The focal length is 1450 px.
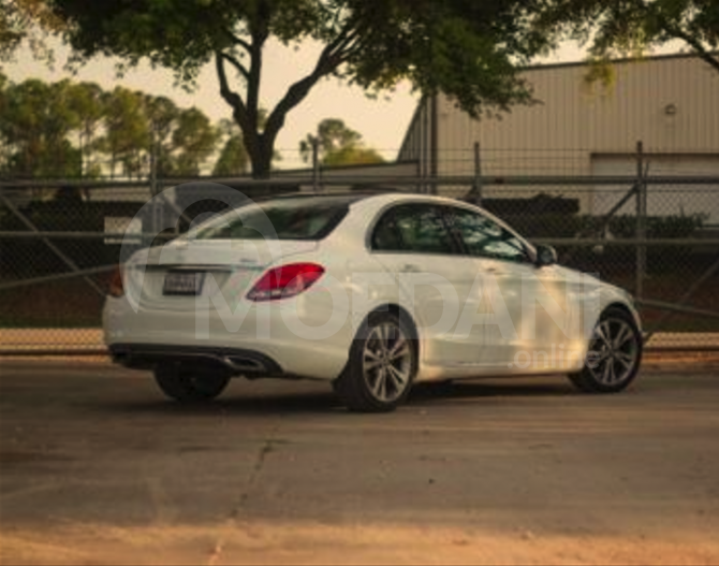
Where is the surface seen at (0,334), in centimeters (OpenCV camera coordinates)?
(-418, 60, 1691)

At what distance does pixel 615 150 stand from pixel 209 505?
3645 centimetres

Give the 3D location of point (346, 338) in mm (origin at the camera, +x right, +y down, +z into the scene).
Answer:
(-90, 376, 9766)

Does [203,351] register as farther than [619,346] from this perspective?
No

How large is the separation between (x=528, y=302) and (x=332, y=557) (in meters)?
5.77

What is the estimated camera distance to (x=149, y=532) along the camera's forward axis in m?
6.10

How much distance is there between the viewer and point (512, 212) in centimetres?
2289

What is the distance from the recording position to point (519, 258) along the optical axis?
444 inches

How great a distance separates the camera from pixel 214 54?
2702cm

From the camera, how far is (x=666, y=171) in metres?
40.9

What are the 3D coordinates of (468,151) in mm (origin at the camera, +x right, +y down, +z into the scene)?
(3074, -3694, 40938)

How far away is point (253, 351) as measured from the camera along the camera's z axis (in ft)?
31.2

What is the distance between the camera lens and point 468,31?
24734 mm

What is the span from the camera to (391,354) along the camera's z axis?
33.1 feet

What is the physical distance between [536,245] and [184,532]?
8.18 meters

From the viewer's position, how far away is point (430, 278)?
34.1 ft

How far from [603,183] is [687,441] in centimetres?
698

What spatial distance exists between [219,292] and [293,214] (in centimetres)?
102

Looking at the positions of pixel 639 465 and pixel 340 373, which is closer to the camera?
pixel 639 465

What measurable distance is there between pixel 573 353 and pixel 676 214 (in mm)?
21934

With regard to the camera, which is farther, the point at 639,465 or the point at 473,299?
the point at 473,299

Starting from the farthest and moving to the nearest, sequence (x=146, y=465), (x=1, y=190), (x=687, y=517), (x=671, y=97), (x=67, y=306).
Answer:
(x=671, y=97) > (x=67, y=306) > (x=1, y=190) > (x=146, y=465) > (x=687, y=517)

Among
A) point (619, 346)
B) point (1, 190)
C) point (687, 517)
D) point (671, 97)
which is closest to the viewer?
point (687, 517)
